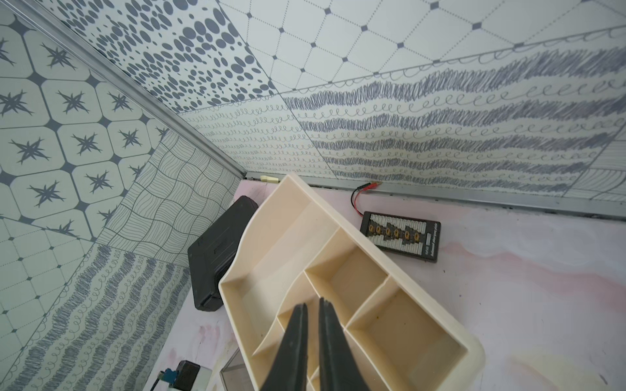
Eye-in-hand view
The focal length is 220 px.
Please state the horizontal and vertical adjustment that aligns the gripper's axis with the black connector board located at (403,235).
Move 174 millimetres to the right and 167 millimetres down.
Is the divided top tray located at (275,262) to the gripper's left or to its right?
From what I can see, left.
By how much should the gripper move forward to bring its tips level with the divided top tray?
133 millimetres.
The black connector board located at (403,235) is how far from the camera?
Roughly 415 millimetres.
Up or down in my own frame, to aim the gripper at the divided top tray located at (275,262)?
In the tool frame, pointing straight at the divided top tray located at (275,262) requires the gripper to move down.
